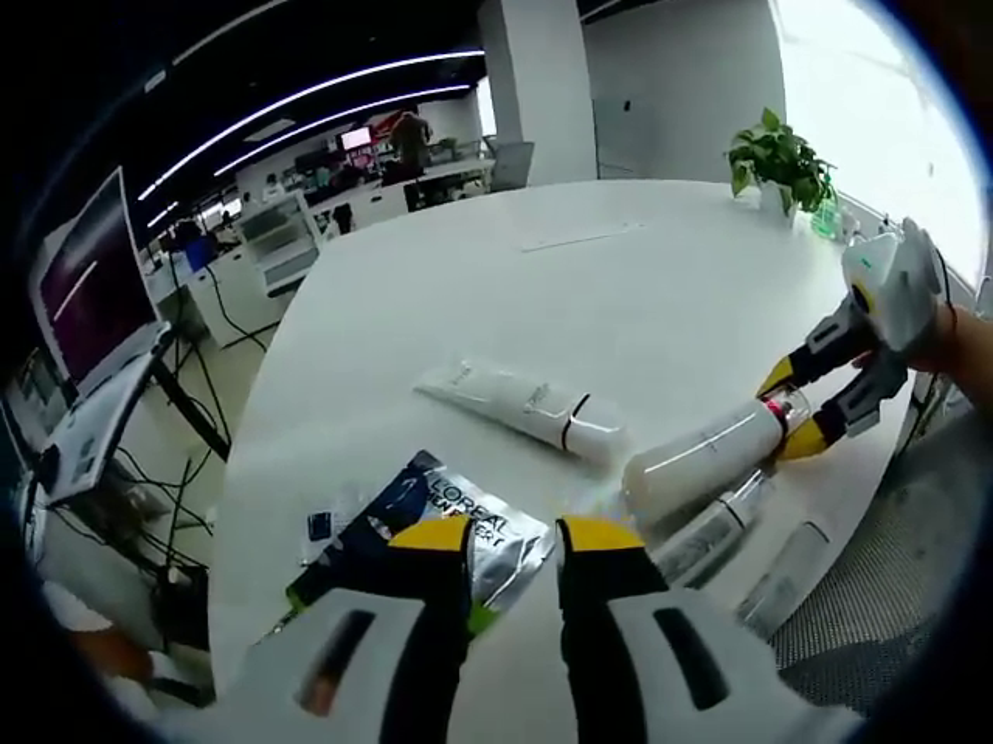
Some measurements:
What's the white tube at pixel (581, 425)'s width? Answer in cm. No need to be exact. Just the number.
4
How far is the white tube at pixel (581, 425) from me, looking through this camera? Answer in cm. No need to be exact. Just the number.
21
